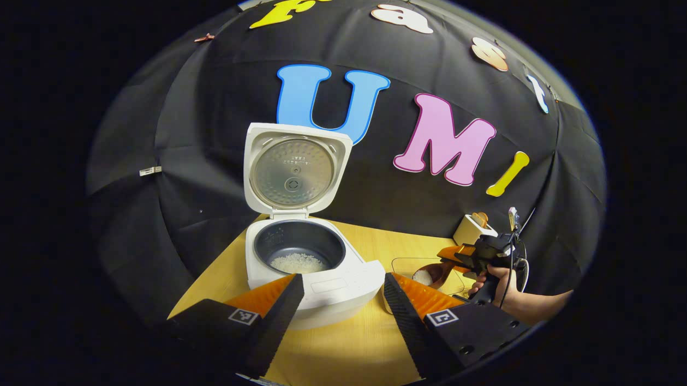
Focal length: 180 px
1. how far away is the point at (344,141) from the camera in this shot
Give it in m. No need to be exact.
Judging by eye, the point at (344,141) is 0.39 metres from the camera.
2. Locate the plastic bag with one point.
This photo doesn't show any plastic bag.
3. Which is more close to camera, the point at (267,114) or the point at (352,239)?
The point at (267,114) and the point at (352,239) differ in depth, and the closer of them is the point at (267,114).
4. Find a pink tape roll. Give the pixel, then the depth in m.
I'd need a view that shows the pink tape roll, and this one doesn't.
